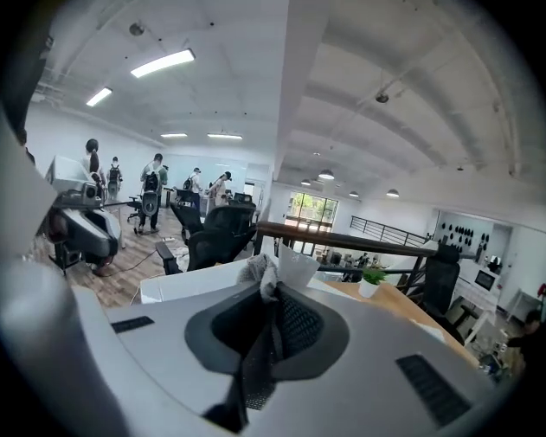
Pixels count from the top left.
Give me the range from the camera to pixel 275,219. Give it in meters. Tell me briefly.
The distance from the camera to pixel 275,219 is 7.31 m.

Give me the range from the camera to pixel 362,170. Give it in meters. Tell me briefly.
The distance from the camera to pixel 362,170 is 5.48 m.

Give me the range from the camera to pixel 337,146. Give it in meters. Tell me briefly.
The distance from the camera to pixel 337,146 is 4.28 m.

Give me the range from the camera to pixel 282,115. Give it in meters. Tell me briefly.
The distance from the camera to pixel 282,115 is 1.33 m.

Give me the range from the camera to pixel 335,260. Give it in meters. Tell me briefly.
The distance from the camera to pixel 335,260 is 7.40 m.

